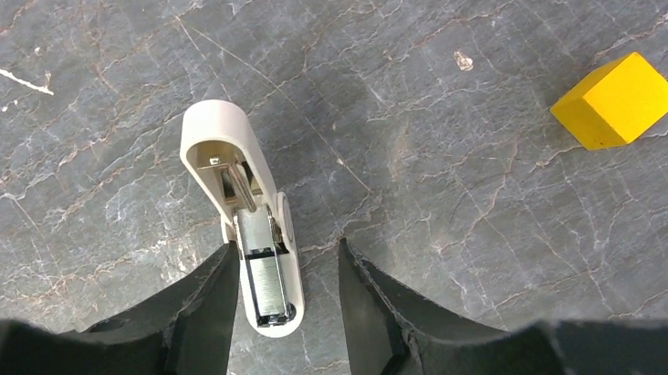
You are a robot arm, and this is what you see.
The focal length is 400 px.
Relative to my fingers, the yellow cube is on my right.
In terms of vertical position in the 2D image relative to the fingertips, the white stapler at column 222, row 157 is further up.
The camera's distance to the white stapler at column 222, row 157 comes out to 12.7 centimeters.
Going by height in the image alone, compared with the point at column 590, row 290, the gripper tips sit higher.
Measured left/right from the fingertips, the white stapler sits 2.1 centimeters to the left.
